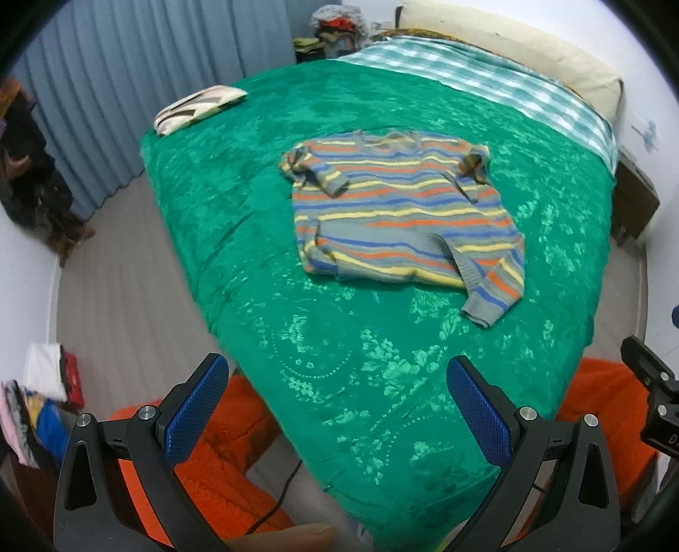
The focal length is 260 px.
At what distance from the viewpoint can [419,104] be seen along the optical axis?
27.30 inches

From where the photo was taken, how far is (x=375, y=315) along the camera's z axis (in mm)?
315

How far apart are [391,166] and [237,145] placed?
40.7 cm

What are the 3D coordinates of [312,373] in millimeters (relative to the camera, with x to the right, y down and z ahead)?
(-24, 103, 279)

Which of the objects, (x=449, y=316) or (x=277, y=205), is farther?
(x=277, y=205)

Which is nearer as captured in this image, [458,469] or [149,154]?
[458,469]

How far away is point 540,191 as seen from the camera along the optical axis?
429 millimetres

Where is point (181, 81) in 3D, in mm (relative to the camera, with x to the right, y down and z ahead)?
(-1160, -1508, 1280)

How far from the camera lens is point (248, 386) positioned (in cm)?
50.9

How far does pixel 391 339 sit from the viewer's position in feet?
0.966

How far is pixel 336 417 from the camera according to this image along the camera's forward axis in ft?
0.817

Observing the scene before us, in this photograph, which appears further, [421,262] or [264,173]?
[264,173]

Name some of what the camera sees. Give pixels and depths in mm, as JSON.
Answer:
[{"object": "folded patterned cloth", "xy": [197, 108], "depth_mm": 765}, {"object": "striped sweater", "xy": [403, 208], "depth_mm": 416}]

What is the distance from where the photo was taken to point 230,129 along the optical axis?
667 mm

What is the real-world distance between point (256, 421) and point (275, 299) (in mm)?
248

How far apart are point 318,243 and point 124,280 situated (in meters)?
1.219

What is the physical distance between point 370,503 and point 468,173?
22.26 inches

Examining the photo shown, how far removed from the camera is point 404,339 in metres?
0.294
